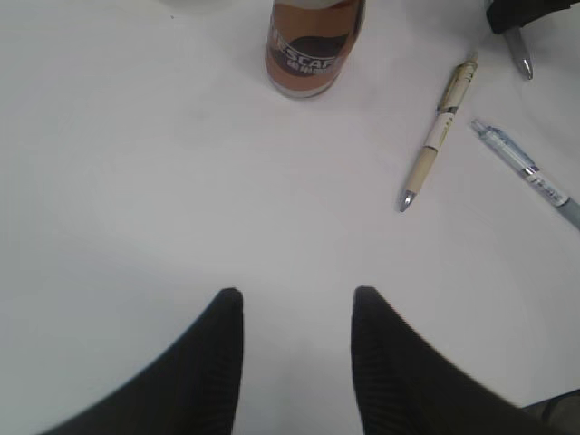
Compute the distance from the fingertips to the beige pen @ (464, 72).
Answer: 30.5 centimetres
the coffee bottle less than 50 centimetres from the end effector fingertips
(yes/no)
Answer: Yes
